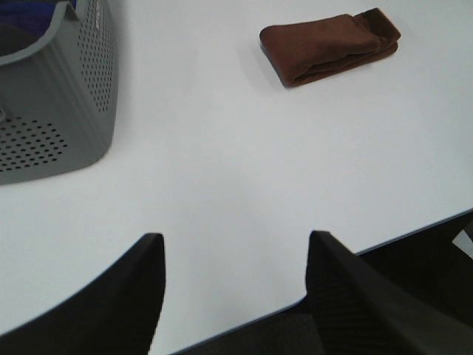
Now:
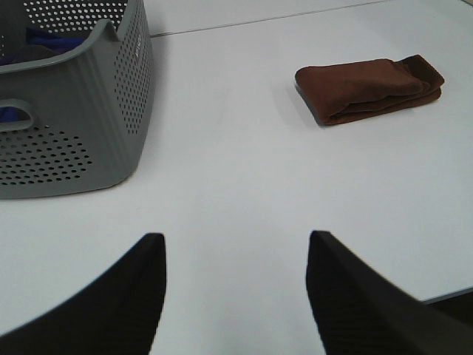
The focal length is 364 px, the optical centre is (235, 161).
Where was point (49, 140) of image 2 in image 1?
[23, 130]
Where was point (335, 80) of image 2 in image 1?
[298, 41]
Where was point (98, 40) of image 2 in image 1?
[60, 27]
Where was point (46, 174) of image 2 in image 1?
[23, 161]
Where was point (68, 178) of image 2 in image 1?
[45, 162]
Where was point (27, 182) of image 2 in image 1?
[5, 169]
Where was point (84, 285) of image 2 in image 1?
[78, 261]
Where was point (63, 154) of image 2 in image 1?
[38, 140]
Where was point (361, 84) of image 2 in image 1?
[323, 45]
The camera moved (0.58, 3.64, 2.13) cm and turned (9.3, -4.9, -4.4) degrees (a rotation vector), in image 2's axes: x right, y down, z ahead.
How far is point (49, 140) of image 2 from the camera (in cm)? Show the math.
In image 1: (23, 130)
Lens distortion: small
Without the rotation = (23, 130) rotated by (-9.3, 4.9, 4.4) degrees = (64, 175)
Shift in y = 175 - 140 = 35 px
Pixels from centre = 175 - 161 = 14 px
Depth = (focal length × move down - pixels from centre × move ahead) / shift = (364 × 3.64 - 14 × 2.13) / 35 = (1324.96 - 29.82) / 35 = 1295.14 / 35 = 37.0 cm
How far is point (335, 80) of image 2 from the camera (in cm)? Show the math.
In image 1: (298, 41)
Lens distortion: small
Without the rotation = (298, 41) rotated by (-9.3, 4.9, 4.4) degrees = (334, 108)
Shift in y = 108 - 80 = 28 px
Pixels from centre = 108 - 161 = -53 px
Depth = (focal length × move down - pixels from centre × move ahead) / shift = (364 × 3.64 - (-53) × 2.13) / 28 = (1324.96 - (-112.89)) / 28 = 1437.85 / 28 = 51.4 cm
